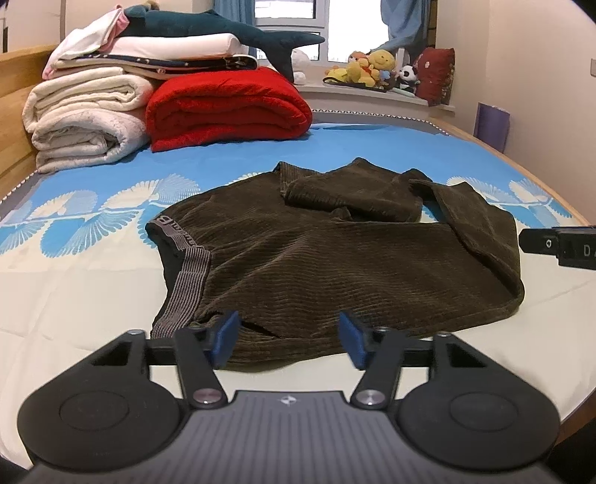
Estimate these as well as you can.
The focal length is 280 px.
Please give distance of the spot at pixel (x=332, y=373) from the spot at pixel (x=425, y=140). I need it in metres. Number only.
1.113

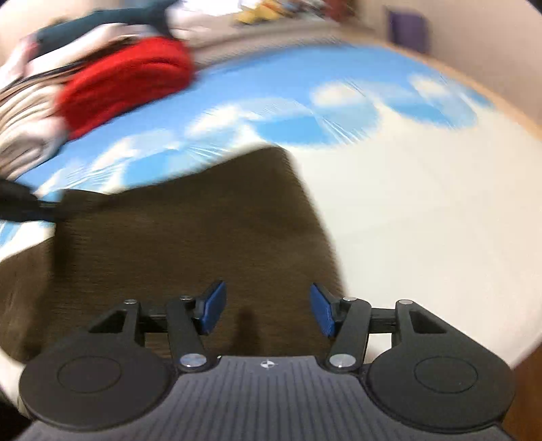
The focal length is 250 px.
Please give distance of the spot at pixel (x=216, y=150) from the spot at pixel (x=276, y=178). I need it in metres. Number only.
0.236

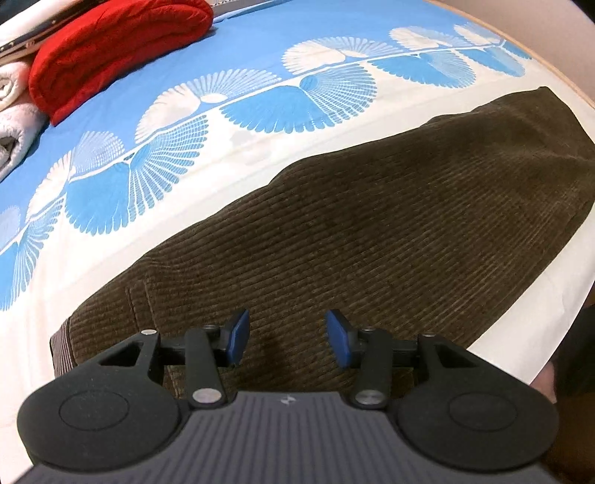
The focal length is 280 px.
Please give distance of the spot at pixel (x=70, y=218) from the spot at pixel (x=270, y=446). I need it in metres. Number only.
0.458

